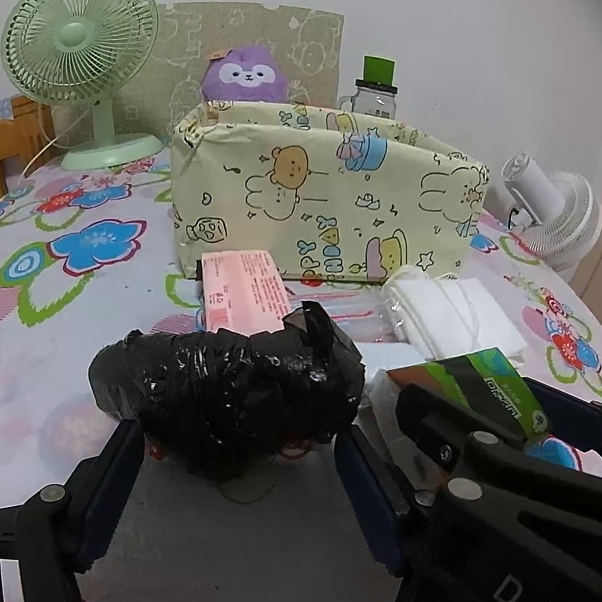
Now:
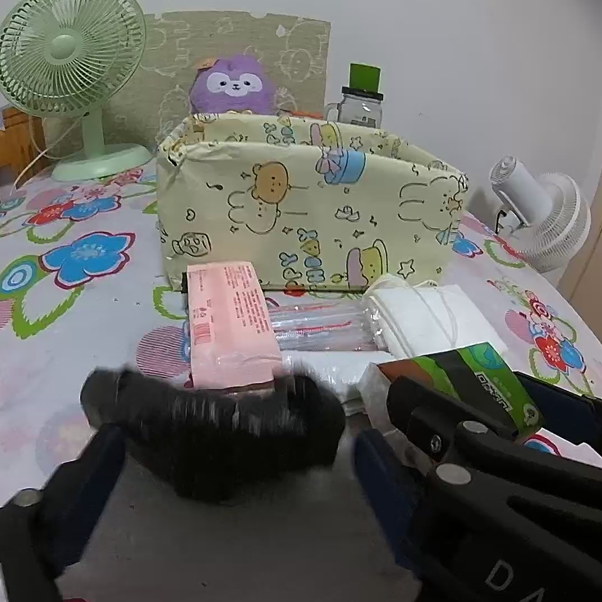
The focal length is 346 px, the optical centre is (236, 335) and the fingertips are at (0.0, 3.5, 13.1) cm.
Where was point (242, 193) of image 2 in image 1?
[260, 177]
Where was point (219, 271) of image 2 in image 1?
[235, 259]
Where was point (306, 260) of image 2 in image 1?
[325, 249]
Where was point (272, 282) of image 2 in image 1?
[289, 271]
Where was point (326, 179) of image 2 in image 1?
[347, 165]
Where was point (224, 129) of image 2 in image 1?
[239, 117]
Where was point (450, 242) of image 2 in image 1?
[470, 235]
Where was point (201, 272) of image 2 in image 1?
[216, 259]
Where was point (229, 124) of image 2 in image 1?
[243, 112]
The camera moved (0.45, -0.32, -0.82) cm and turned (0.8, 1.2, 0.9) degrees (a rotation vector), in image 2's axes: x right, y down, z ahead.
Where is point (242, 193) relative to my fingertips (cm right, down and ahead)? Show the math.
Match in image 1: (260, 177)
Lens distortion: too large to triangulate
Depth by eye ≈ 17.7 cm
Right of the camera ≈ 0.3 cm
Down from the camera ≈ -7.8 cm
From the fingertips = (right, down, depth) - fingertips = (0.3, -7.8, 17.7) - (0.0, 3.5, 13.1) = (0.3, -11.3, 4.6) cm
Between the fingers? no
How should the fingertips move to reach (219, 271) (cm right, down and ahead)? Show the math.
Match in image 1: (235, 259)
Lens distortion: small
With the camera's turn undone = (235, 259) rotated by (-0.8, -1.2, -0.9) degrees = (227, 264)
Disparity in x = 227 - 219 = 8 px, too small to triangulate
Depth by eye ≈ 19.5 cm
Right of the camera = (x - centre x) * depth / focal length = (219 - 236) * 19.5 / 346 = -1.0 cm
Down from the camera = (y - centre y) * depth / focal length = (271 - 335) * 19.5 / 346 = -3.6 cm
From the fingertips = (right, down, depth) - fingertips = (-1.0, -3.6, 19.5) - (0.0, 3.5, 13.1) = (-1.0, -7.1, 6.4) cm
Between the fingers? no
